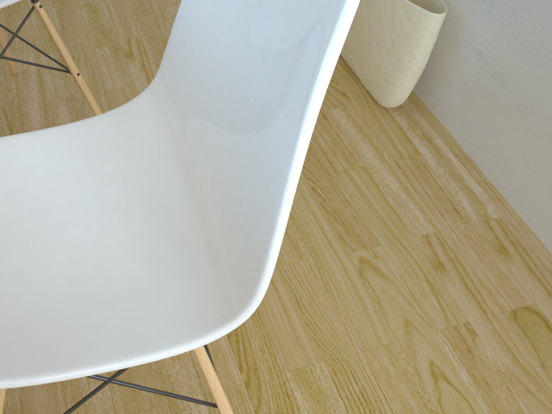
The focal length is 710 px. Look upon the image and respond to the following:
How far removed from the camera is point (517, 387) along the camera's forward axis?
4.37ft

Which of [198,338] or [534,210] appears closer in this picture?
[198,338]

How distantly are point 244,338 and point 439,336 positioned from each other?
368 mm

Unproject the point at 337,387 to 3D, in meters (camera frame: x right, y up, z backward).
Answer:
(0.11, -0.32, -1.30)

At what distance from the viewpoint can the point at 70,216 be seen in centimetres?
93

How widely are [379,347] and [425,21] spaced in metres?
0.74

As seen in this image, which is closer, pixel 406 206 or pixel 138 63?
pixel 406 206

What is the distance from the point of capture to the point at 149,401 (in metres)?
1.25

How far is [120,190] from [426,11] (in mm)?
945

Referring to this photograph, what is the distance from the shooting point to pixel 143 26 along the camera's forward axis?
2.06m

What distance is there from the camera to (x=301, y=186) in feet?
5.38

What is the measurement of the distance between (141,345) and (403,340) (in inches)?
28.5

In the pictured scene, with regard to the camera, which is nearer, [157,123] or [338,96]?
[157,123]

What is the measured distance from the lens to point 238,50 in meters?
0.84

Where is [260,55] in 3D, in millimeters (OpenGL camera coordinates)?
(-17, 171, -795)

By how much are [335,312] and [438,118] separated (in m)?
0.69

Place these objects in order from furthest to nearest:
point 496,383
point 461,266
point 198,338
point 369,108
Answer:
point 369,108 → point 461,266 → point 496,383 → point 198,338

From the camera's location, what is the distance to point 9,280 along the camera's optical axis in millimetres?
839

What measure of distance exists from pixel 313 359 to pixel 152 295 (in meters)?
0.57

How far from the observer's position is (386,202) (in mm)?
1628

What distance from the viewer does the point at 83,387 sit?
4.10 ft

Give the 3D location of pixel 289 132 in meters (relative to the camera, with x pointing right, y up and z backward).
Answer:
(0.01, 0.07, -0.69)

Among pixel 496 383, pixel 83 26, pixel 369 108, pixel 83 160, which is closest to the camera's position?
pixel 83 160
